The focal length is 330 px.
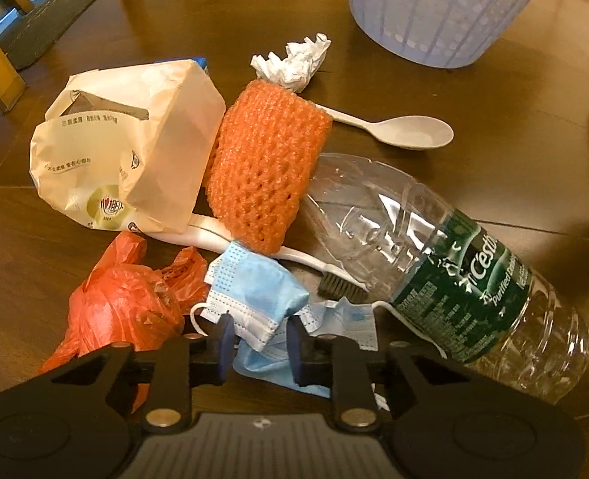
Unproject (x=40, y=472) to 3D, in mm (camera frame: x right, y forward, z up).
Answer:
(-41, 33, -39)

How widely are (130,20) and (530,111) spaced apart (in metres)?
0.532

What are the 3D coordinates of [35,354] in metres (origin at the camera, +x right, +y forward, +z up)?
(-0.195, 0.187, -0.089)

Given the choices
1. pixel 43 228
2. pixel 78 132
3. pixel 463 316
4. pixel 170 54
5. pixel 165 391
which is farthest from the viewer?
pixel 170 54

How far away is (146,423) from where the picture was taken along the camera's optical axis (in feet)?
0.180

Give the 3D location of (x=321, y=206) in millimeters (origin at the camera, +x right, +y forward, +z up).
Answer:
(14, 175, 17)

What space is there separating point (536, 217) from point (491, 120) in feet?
0.328

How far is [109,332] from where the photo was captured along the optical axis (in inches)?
5.38

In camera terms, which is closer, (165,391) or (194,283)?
(165,391)

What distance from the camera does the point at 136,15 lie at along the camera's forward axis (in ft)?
1.245

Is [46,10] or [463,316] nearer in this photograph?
[463,316]

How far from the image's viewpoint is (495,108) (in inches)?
10.28

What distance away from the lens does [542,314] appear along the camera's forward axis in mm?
130

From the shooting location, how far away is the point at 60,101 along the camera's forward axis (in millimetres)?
152

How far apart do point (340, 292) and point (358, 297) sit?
0.011 metres

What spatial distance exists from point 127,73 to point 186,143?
0.180ft

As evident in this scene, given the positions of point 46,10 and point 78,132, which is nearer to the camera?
point 78,132

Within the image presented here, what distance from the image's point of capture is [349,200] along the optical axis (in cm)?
17.2

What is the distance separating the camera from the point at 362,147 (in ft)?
0.801

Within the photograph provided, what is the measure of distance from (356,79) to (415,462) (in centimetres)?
29.7

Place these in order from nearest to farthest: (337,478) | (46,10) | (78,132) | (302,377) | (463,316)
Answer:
(337,478), (302,377), (463,316), (78,132), (46,10)

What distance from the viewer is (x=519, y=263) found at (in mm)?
140

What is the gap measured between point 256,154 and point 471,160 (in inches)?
6.95
